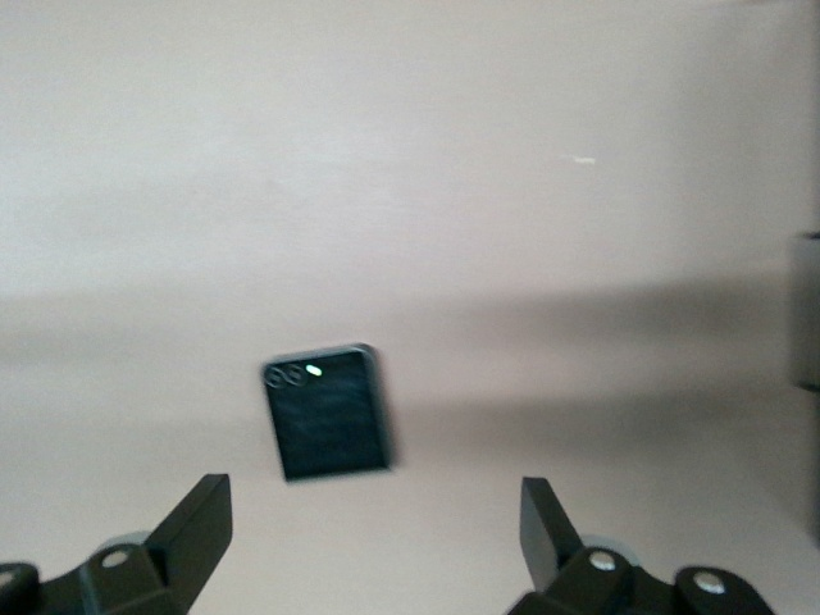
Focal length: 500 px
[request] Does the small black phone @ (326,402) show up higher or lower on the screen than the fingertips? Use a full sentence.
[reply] The small black phone @ (326,402) is higher in the photo.
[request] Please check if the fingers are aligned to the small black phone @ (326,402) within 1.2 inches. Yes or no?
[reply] No
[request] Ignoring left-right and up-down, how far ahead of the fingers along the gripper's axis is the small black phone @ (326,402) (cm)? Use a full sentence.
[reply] The approach-axis offset between the TCP and the small black phone @ (326,402) is 15.8 centimetres.
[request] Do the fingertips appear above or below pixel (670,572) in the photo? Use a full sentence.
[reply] The fingertips appear above pixel (670,572) in the photo.
